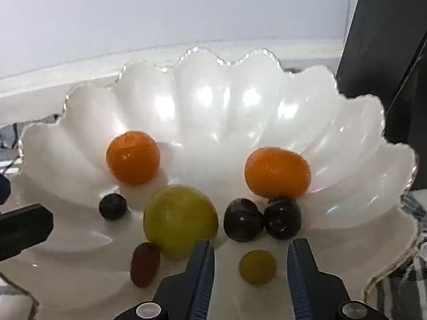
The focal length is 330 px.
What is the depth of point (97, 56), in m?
0.342
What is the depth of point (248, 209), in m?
0.212
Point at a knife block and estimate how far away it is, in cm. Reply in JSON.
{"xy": [406, 91], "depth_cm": 21.3}
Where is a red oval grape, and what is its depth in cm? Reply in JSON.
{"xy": [144, 264], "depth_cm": 18.4}
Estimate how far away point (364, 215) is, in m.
0.198
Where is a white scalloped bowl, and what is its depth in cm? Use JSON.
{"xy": [357, 133], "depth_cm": 24.0}
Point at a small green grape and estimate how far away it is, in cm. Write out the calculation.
Position in the image: (257, 267)
Edge pixels: (238, 268), (277, 268)
Size in the image = 277 − 238 = 39 px
Physical size ≈ 2.3 cm
Distance = focal length × physical size ÷ size in the image = 330 × 2.3 ÷ 39 = 19.5 cm
